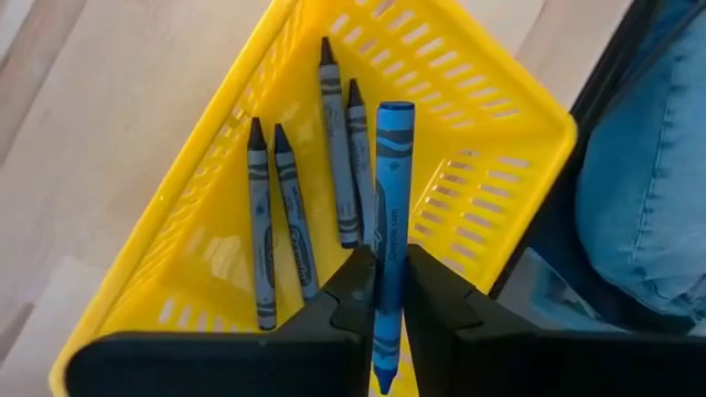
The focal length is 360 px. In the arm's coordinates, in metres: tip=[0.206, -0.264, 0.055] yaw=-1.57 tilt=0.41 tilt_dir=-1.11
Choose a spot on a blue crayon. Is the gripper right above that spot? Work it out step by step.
Blue crayon: at (393, 199)
Spot straight below the gripper: (329, 221)
Gap right in the image ≈ -0.008 m, ignoring height (the point only appears right of the landing spot because of the viewpoint)
Gap up in the image ≈ 0.023 m
Image right, in the arm's axes = (cos(yaw), sin(yaw)) = (cos(-1.57), sin(-1.57)) = (0.001, -1.000)
Image up, in the arm's axes = (-sin(yaw), cos(yaw)) = (1.000, 0.001)
Move = gap right × image right + gap up × image up = -0.008 × (0.001, -1.000) + 0.023 × (1.000, 0.001) = (0.023, 0.008) m
New position = tip + move = (0.206, -0.264) + (0.023, 0.008) = (0.229, -0.256) m
Distance to move = √(0.023² + 0.008²) = 0.024 m
Lined up (within 0.02 m)? 0.024 ≥ 0.02, so no
